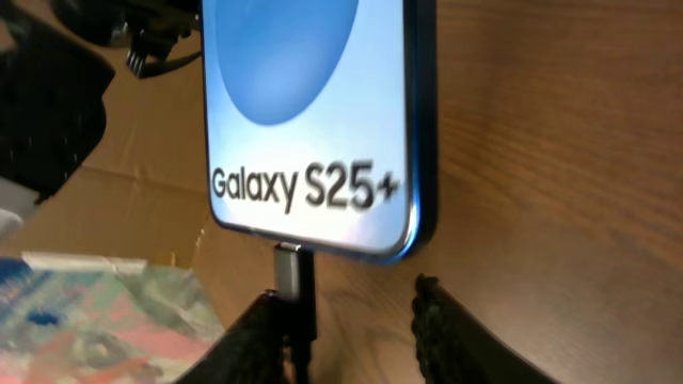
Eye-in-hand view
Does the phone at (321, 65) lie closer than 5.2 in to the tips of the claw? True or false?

True.

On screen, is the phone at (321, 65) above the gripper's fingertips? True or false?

True.

